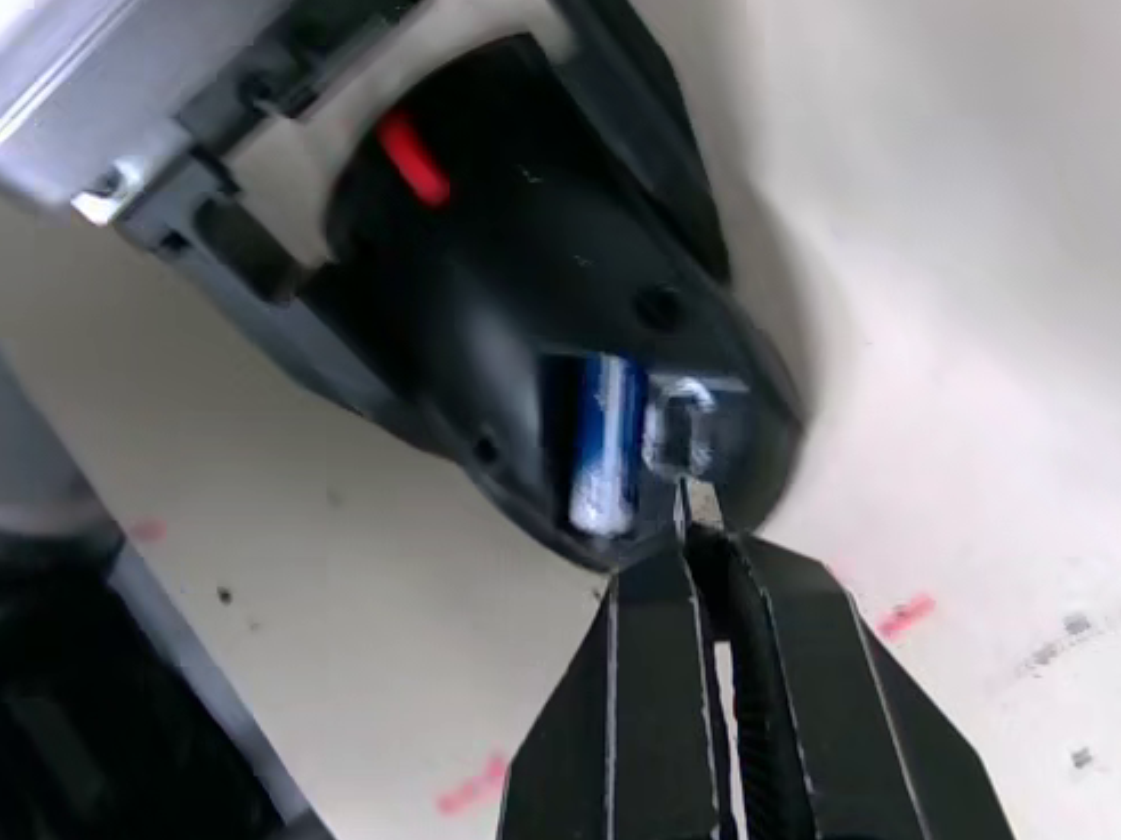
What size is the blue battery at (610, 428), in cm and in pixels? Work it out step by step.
Actual span ≈ 3.4 cm
Edge pixels: (600, 535), (617, 357)
Apparent span = √((617 - 600)² + (535 - 357)²) = 179 px
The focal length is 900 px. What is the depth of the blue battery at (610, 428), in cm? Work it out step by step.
Depth = focal length × actual span / apparent span = 900 × 3.4 / 179 = 17.1 cm
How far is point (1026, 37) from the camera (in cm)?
15.7
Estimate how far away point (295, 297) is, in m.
0.16
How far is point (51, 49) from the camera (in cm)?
9.9
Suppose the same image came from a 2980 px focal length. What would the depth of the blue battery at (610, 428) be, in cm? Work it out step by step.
Depth = focal length × actual span / apparent span = 2980 × 3.4 / 179 = 56.6 cm
